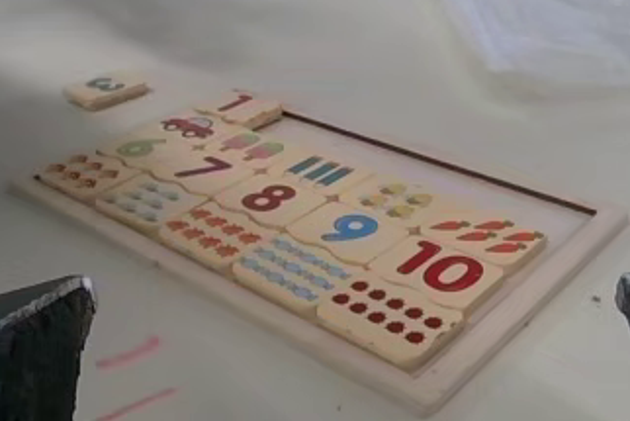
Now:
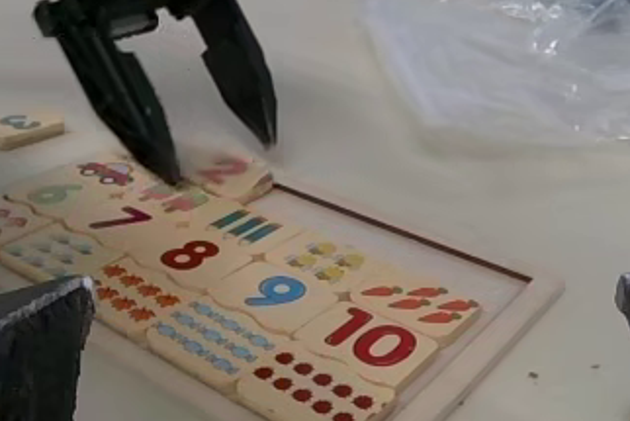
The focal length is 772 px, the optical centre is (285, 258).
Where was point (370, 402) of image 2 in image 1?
[440, 322]
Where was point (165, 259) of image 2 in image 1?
[246, 202]
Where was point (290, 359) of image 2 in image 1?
[365, 286]
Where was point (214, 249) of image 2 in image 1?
[291, 192]
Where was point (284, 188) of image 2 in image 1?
[355, 136]
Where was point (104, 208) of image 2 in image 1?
[188, 159]
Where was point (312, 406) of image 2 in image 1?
[386, 327]
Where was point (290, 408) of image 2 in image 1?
[366, 329]
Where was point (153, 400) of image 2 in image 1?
[241, 324]
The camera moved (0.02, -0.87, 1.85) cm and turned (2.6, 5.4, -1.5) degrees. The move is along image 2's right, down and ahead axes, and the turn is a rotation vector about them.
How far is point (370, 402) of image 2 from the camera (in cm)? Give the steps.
Same point in image 1: (440, 322)
Lens distortion: small
Corrected for the turn = (440, 322) rotated by (-2.6, -5.4, 1.5) degrees = (364, 359)
Parallax in y = 359 - 402 = -43 px
Pixels from centre = 359 - 258 = 101 px
Depth = (focal length × move down - pixels from centre × move ahead) / parallax = (772 × (-0.87) - 101 × 1.85) / (-43) = (-671.64 - 186.85) / (-43) = -858.49 / (-43) = 20.0 cm
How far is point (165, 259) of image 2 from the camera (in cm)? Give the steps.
Same point in image 1: (246, 202)
Lens distortion: small
Corrected for the turn = (246, 202) rotated by (-2.6, -5.4, 1.5) degrees = (174, 235)
Parallax in y = 235 - 259 = -24 px
Pixels from centre = 235 - 258 = -23 px
Depth = (focal length × move down - pixels from centre × move ahead) / parallax = (772 × (-0.87) - (-23) × 1.85) / (-24) = (-671.64 - (-42.55)) / (-24) = -629.09 / (-24) = 26.2 cm
